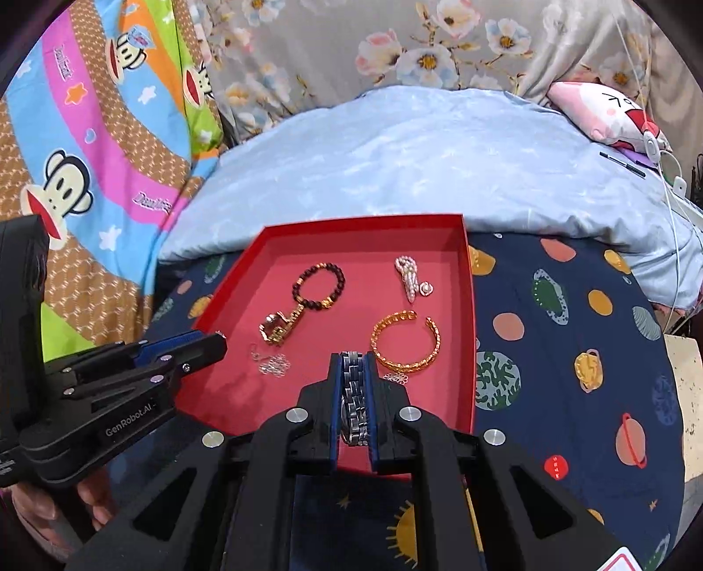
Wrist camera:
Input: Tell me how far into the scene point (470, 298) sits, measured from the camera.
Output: Roughly 7.3 inches.
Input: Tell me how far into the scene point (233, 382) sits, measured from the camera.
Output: Roughly 9.2 inches.
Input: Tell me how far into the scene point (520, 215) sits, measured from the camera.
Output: Roughly 10.5 inches.
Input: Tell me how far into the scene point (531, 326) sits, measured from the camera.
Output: Roughly 8.0 inches.
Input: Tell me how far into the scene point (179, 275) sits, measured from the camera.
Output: Roughly 16.7 inches.
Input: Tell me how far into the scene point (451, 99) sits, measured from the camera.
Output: Roughly 26.9 inches.
